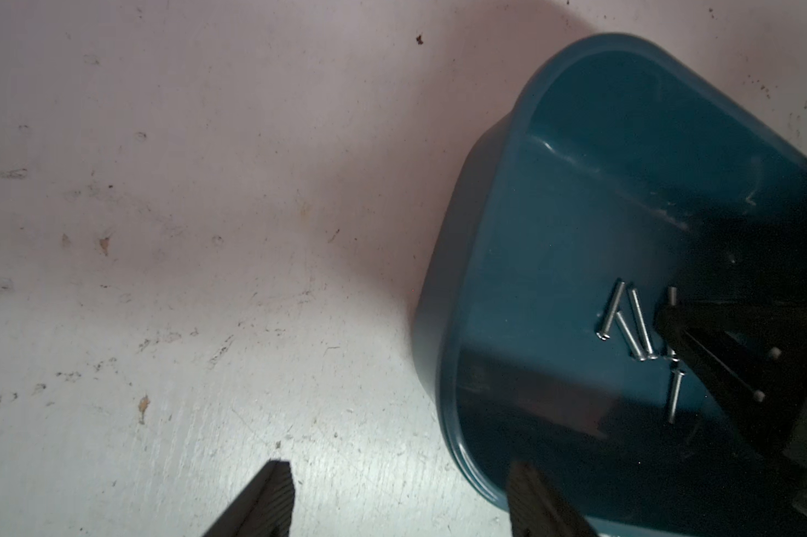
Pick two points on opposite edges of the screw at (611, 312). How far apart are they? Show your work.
True size ≈ 3.4 cm
Endpoints: (601, 339), (624, 281)
Size in the image = sqrt((624 - 601)^2 + (339 - 281)^2) = 62 px
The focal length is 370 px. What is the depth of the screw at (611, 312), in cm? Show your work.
Depth = focal length * true size / size in the image = 370 * 3.4 / 62 = 20.3 cm
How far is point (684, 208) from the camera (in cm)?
21.6
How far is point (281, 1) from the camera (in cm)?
15.5
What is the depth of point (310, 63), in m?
0.159
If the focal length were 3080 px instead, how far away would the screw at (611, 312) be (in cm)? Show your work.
Depth = focal length * true size / size in the image = 3080 * 3.4 / 62 = 168.9 cm
